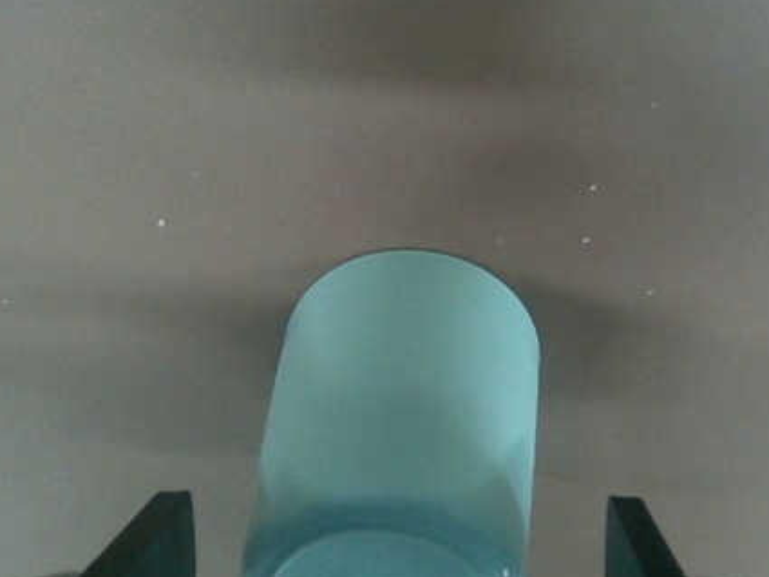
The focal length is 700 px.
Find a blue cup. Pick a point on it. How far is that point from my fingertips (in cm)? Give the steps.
Where the fingertips would meet: at (407, 512), depth ≈ 16.4 cm
Blue cup: at (386, 548), depth ≈ 13.0 cm
Forward = object depth - fingertip depth = 13.0 - 16.4 = -3.4 cm
Right of the fingertips ≈ -0.2 cm
Down from the fingertips ≈ -0.5 cm
Total distance = √(forward² + right² + down²) = √((-3.4)² + (-0.2)² + (-0.5)²) = 3.4 cm
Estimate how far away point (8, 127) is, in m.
0.181
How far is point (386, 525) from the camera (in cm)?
12.9
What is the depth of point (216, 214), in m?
0.190
